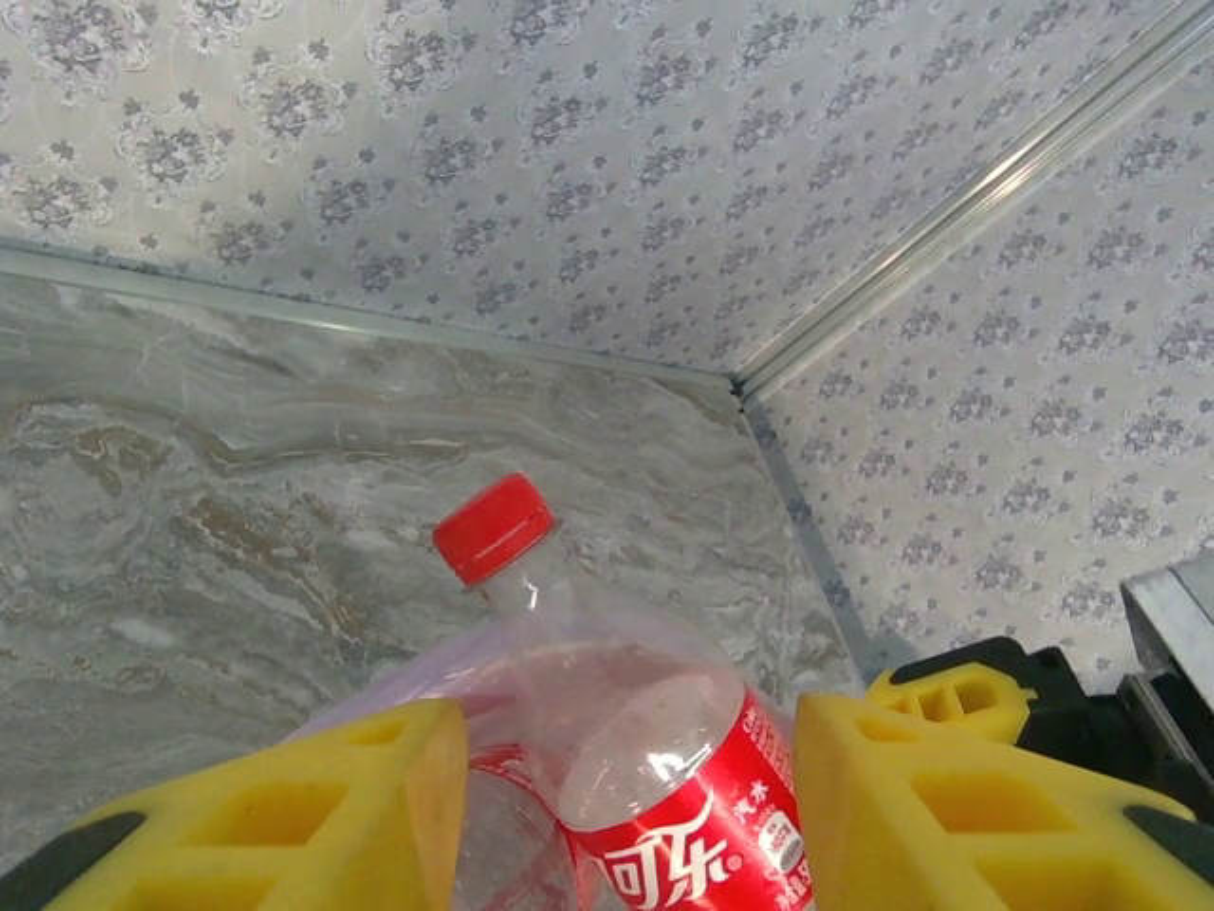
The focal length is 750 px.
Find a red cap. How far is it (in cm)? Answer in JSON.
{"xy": [507, 517], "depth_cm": 18.9}
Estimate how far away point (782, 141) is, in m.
0.66
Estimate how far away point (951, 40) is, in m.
0.62
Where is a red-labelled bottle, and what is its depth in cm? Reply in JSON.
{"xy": [659, 758], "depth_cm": 18.0}
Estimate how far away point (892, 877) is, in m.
0.06
